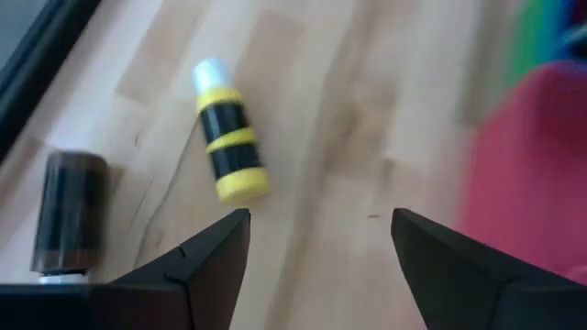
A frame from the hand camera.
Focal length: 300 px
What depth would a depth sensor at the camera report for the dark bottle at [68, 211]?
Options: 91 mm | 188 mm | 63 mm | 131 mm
188 mm
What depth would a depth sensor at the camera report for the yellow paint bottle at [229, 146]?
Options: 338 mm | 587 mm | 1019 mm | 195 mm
195 mm
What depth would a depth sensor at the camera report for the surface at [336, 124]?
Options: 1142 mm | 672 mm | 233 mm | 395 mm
233 mm
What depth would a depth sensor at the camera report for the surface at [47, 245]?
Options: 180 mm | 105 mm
180 mm
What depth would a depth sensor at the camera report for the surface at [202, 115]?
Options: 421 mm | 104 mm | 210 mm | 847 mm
210 mm
